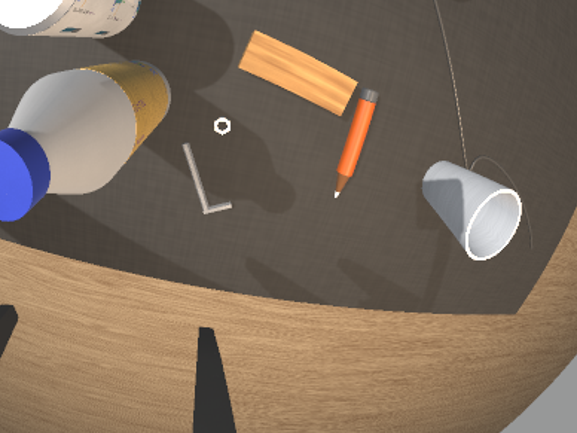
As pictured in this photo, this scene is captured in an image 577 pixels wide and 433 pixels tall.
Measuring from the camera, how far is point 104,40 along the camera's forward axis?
0.704 ft

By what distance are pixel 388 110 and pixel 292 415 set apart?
2214 mm

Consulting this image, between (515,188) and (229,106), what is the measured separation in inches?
13.78

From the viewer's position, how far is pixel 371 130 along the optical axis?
11.54 inches

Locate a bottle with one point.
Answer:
(67, 134)

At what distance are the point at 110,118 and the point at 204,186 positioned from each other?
0.555 ft

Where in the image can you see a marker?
[356,137]

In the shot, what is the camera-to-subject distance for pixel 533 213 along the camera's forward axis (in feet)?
1.269

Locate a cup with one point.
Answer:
(464, 201)

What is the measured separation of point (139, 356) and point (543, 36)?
187.5cm

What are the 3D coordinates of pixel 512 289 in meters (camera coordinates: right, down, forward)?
(0.364, 0.118, 0.453)

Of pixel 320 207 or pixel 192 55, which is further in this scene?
pixel 320 207

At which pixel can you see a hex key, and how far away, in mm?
(200, 185), 284 mm

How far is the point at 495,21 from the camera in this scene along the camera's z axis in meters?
0.261

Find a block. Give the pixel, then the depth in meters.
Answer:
(296, 72), 0.238 meters

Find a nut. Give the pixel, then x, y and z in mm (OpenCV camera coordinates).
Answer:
(226, 128), at (-49, -72, 263)

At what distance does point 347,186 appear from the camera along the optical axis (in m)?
0.315

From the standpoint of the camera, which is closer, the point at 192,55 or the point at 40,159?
the point at 40,159

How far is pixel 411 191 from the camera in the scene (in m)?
0.331

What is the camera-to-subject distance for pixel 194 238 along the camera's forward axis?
0.314m

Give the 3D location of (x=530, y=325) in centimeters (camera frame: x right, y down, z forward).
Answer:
(191.5, 83.8, 207.3)

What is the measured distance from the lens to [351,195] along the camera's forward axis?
12.63 inches
